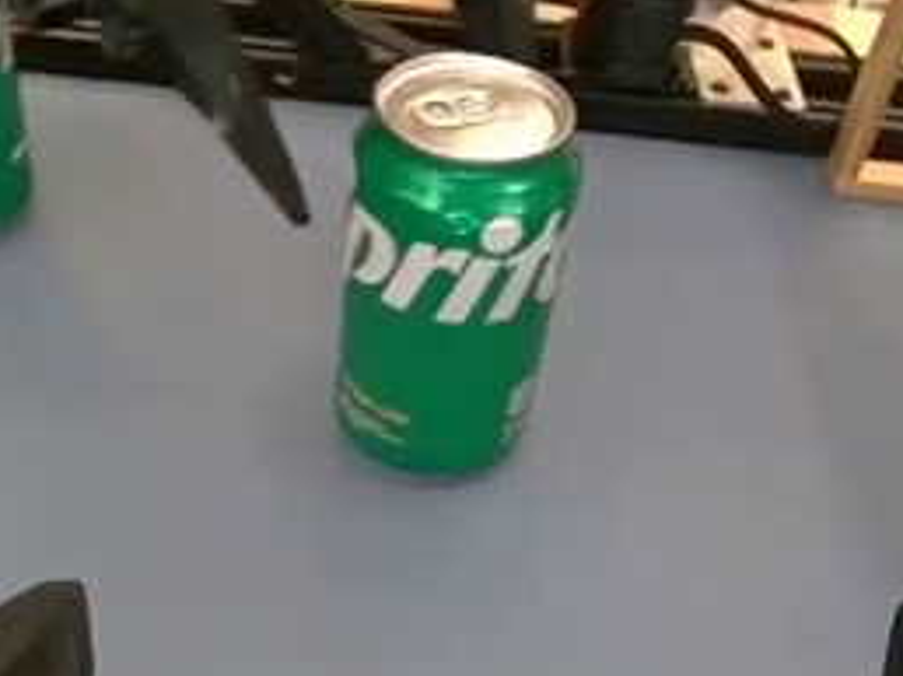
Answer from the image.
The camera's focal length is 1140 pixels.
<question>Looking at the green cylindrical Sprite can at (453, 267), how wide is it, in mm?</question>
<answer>63 millimeters</answer>
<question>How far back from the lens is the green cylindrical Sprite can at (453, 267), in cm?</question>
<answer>31.5 centimeters</answer>
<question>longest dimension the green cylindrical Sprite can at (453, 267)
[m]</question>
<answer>0.131 meters</answer>
